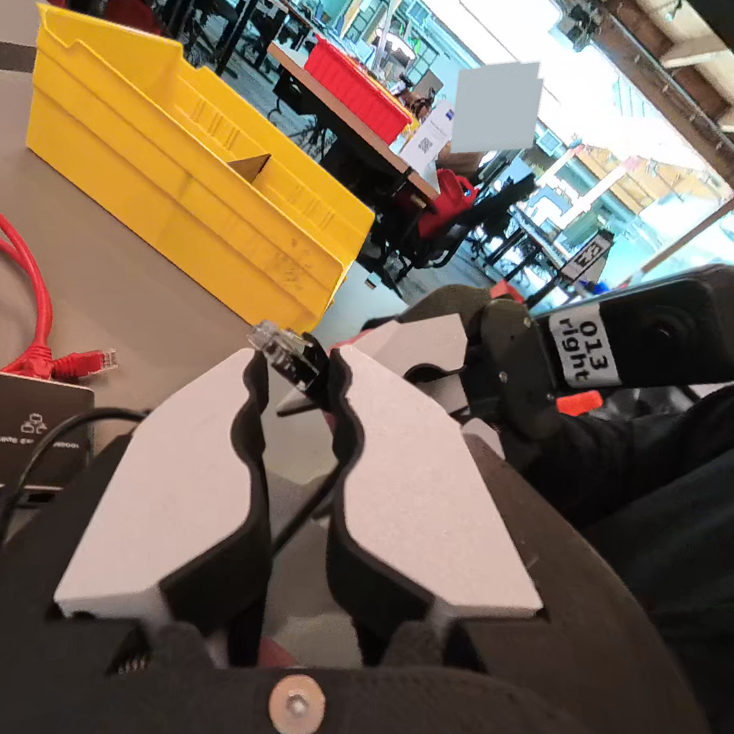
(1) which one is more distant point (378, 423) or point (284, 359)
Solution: point (284, 359)
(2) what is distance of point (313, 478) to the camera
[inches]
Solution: 13
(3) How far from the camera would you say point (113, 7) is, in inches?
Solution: 106
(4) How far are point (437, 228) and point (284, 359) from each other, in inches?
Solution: 97
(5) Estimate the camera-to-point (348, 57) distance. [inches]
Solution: 66
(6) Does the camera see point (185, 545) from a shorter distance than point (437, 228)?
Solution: yes
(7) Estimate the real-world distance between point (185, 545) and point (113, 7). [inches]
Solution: 149
